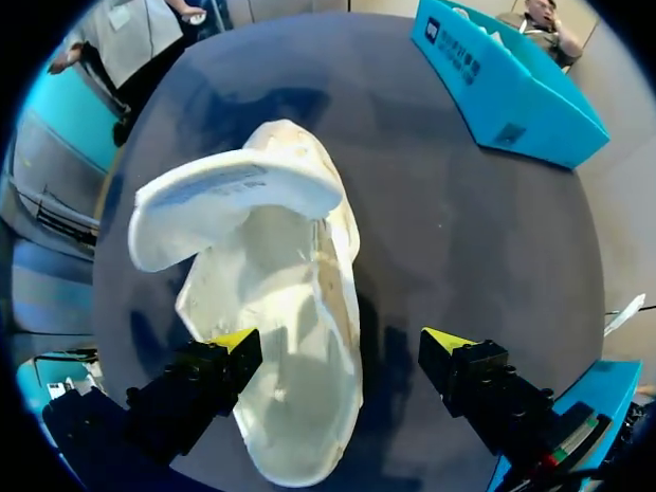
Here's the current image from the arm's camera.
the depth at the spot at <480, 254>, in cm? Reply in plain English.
From where the picture was taken, the spot at <480, 254> is about 20.2 cm away.
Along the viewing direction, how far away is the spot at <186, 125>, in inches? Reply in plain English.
From the lens, the spot at <186, 125> is about 10.8 in away.
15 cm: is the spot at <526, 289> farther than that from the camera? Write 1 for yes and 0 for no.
1
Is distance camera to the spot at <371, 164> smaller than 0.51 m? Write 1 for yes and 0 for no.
1
